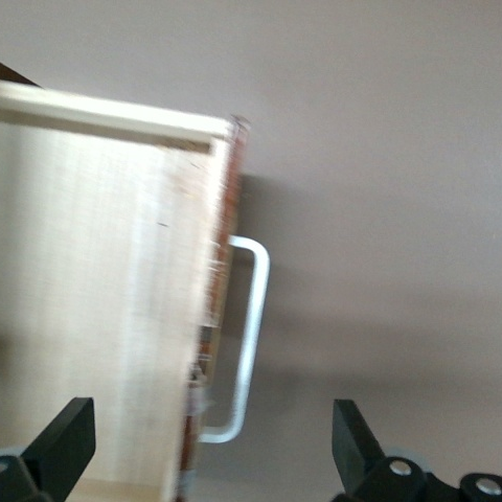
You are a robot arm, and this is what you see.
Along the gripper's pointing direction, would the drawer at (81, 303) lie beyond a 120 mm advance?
Yes

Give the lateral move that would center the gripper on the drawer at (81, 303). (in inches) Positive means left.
+4.9

